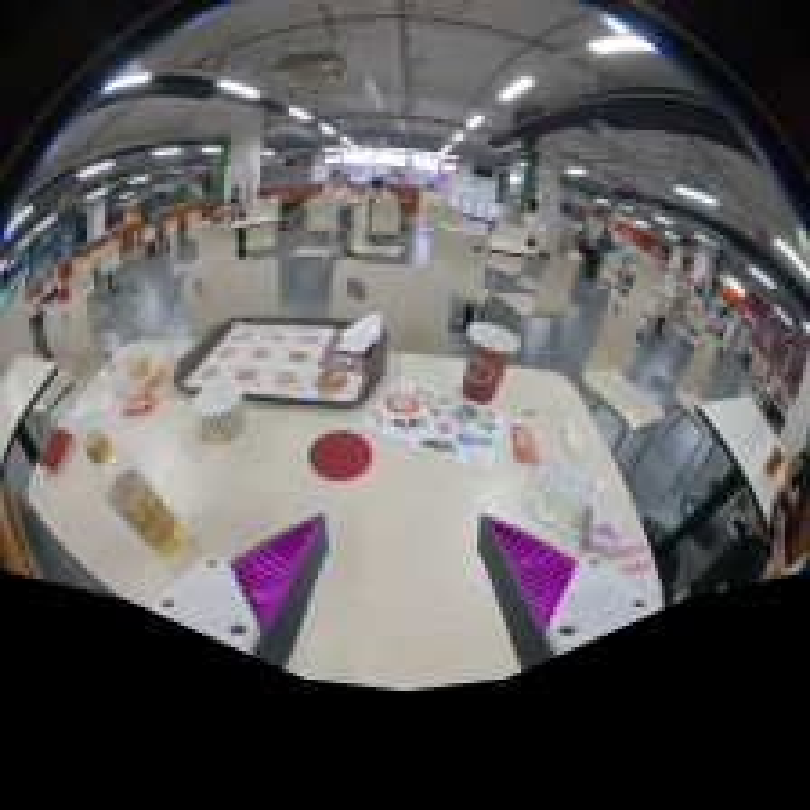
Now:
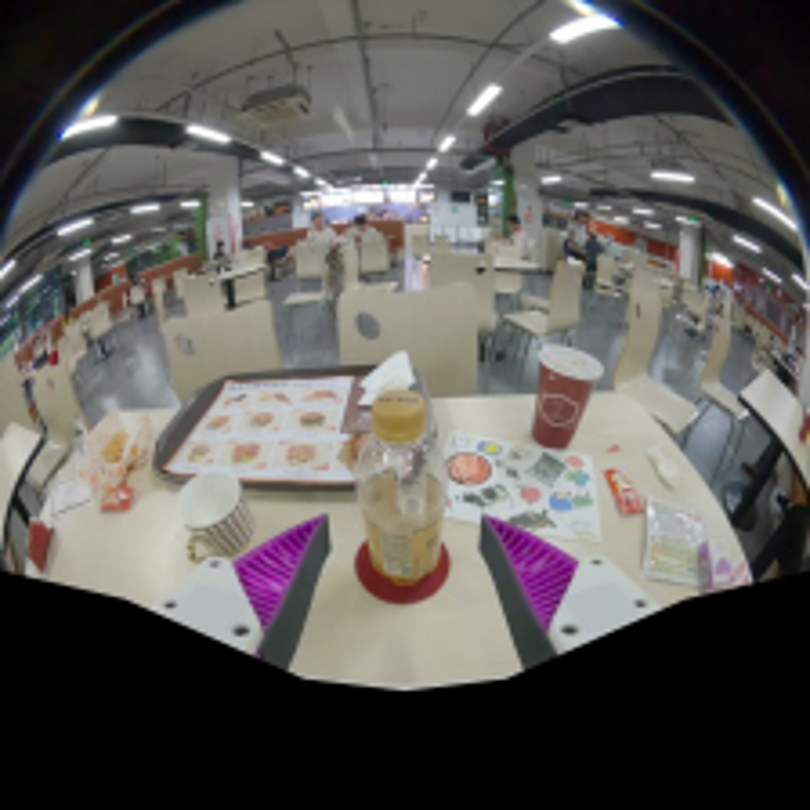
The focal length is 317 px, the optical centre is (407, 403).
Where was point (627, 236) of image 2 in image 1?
[644, 240]
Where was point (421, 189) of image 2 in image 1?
[444, 159]
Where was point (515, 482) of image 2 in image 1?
[434, 418]
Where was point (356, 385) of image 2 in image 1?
[336, 334]
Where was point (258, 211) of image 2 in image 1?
[278, 161]
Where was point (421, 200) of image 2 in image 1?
[443, 169]
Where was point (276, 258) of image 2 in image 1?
[290, 208]
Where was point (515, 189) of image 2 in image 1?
[537, 175]
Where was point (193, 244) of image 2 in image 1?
[209, 187]
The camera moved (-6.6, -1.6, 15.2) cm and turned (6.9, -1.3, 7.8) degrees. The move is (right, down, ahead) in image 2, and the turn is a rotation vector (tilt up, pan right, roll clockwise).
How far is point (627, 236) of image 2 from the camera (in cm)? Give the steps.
In image 1: (644, 240)
Lens distortion: too large to triangulate
Estimated depth ≈ 545.9 cm
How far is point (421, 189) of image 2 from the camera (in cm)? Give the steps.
In image 1: (444, 159)
Lens distortion: too large to triangulate
Estimated depth ≈ 617.9 cm
